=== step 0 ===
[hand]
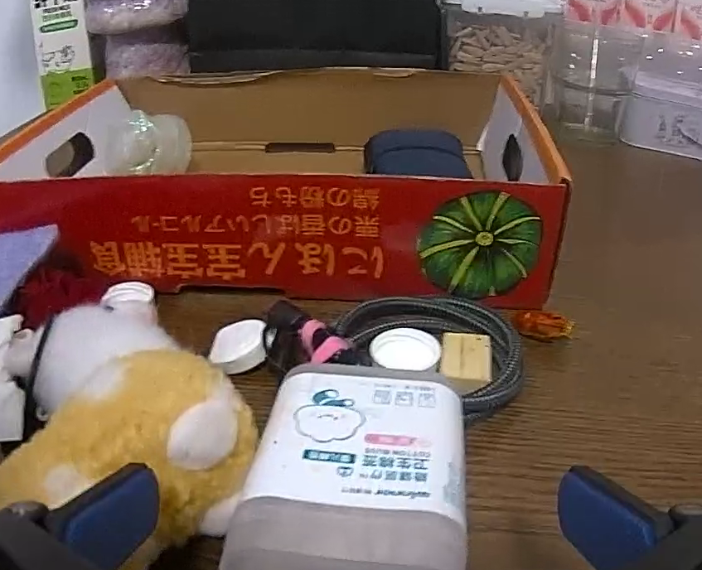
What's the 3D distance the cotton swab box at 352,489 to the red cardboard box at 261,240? About 16.3 cm, straight-line.
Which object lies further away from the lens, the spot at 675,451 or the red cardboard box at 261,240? It's the red cardboard box at 261,240.
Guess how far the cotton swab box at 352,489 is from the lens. Maybe 16.1 cm.
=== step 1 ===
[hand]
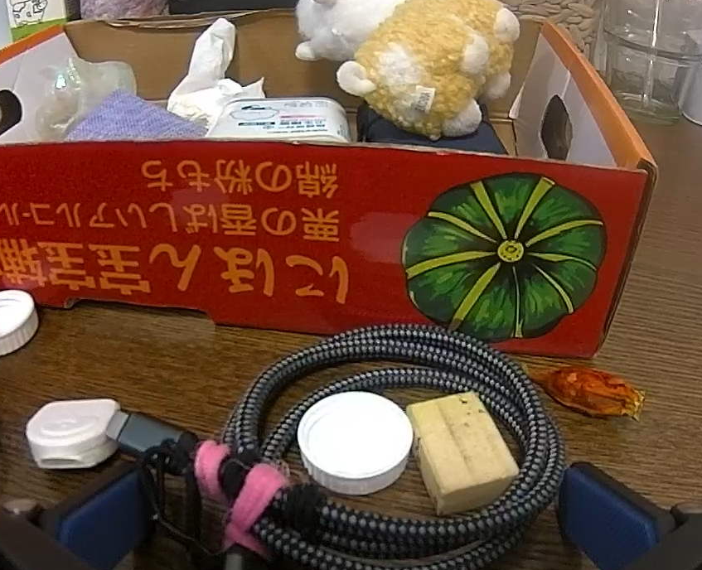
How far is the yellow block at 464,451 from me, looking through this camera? Approximately 15.3 cm.
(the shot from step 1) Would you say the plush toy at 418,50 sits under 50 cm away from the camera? yes
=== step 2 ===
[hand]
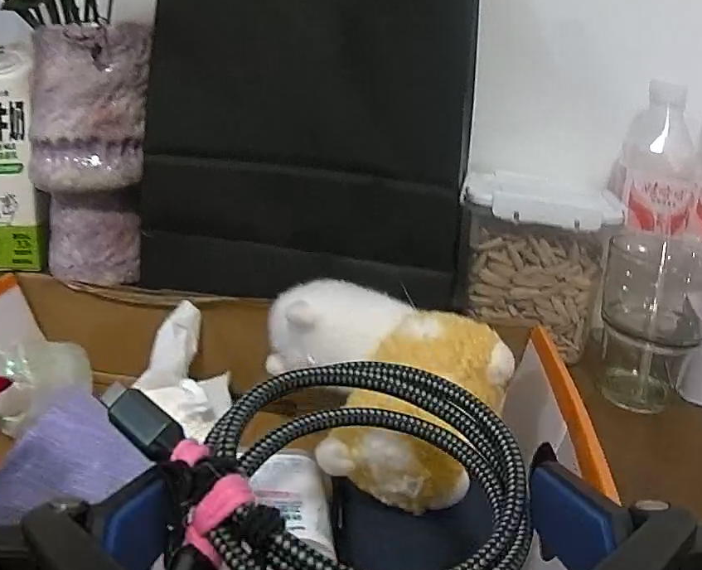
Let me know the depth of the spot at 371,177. 43.9 cm from the camera.
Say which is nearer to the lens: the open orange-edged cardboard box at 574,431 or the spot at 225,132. The open orange-edged cardboard box at 574,431.
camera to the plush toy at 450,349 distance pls Close to 26.0 cm.
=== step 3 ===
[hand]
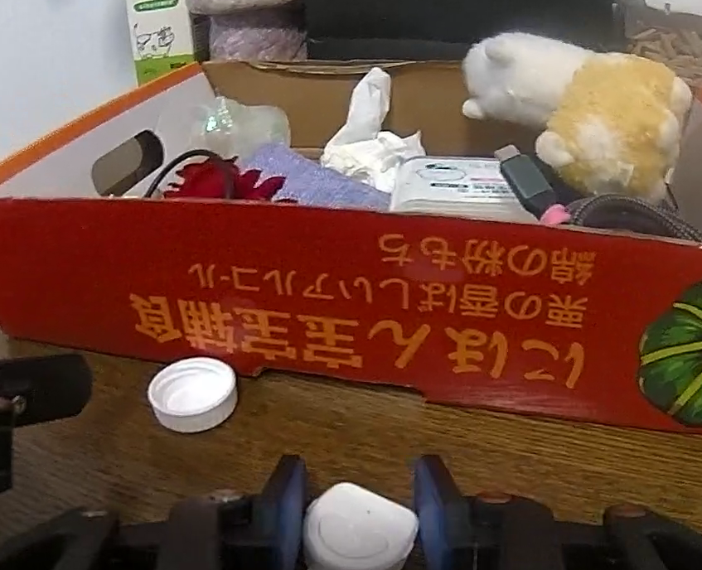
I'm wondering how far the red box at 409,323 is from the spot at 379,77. Close to 22.8 cm.
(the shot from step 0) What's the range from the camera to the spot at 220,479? 17.4 cm, roughly.
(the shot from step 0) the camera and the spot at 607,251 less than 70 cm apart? yes
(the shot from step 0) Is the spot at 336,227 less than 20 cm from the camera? no
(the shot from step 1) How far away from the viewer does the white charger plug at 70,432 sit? The depth is 15.4 cm.
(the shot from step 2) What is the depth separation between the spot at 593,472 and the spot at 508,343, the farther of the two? Looks like 12.4 cm.
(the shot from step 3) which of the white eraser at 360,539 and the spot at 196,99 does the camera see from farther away The spot at 196,99 is further away.
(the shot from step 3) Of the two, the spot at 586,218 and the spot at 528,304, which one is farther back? I'd go with the spot at 586,218.
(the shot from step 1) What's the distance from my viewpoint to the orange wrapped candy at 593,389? 16.9 cm, roughly.
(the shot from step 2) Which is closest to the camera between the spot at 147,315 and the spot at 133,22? That's the spot at 147,315.
